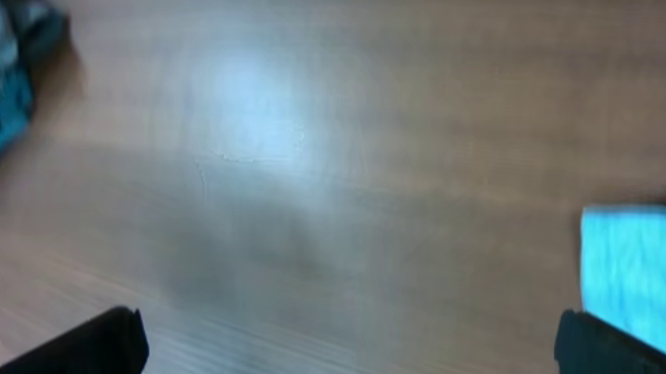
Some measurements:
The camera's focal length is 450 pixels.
* **far object the surface at 118,297 vs the surface at 576,182:** The surface at 118,297.
